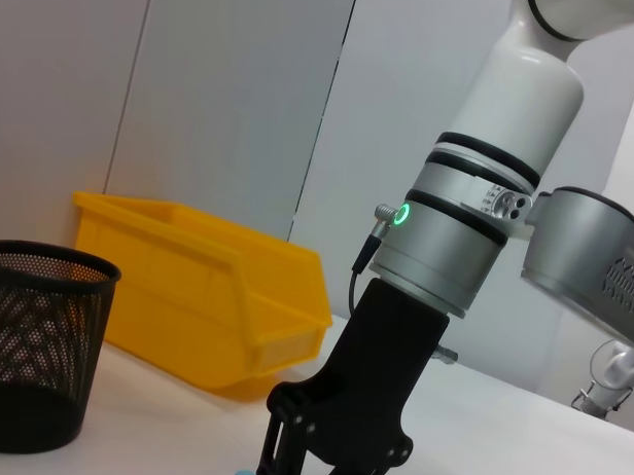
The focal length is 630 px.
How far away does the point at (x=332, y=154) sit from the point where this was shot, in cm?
Somewhere near 94.1 cm.
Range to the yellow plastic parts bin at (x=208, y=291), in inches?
Maybe 19.7 in.
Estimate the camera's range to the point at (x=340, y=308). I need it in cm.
Its depth is about 93.3 cm.
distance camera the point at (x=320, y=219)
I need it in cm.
94.8 cm.
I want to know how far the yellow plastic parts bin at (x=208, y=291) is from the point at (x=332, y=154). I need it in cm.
About 48.6 cm, straight-line.
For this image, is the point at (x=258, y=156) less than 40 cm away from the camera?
No
